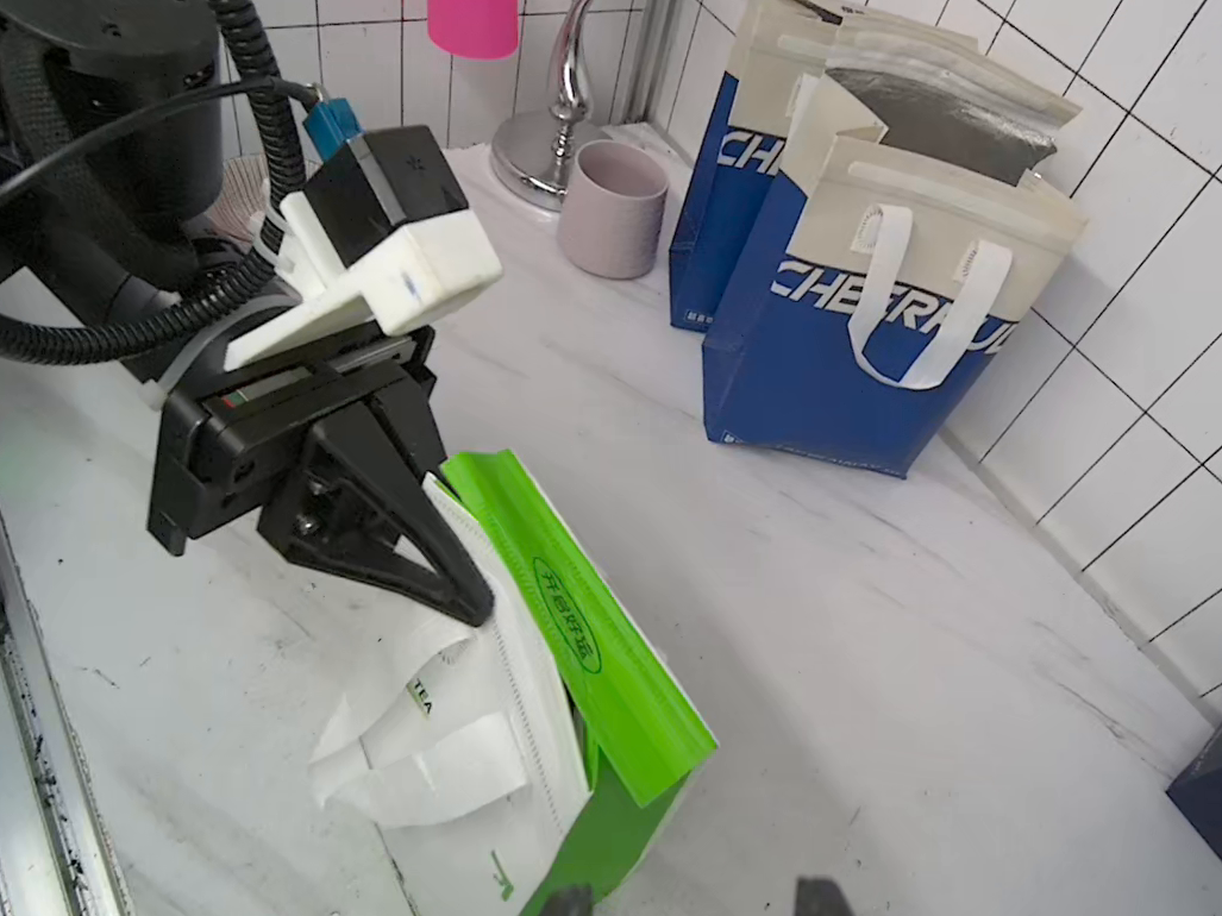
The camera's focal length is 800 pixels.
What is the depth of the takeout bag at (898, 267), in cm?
60.2
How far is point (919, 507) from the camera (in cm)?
71.6
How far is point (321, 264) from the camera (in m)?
0.235
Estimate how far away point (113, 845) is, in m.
0.410
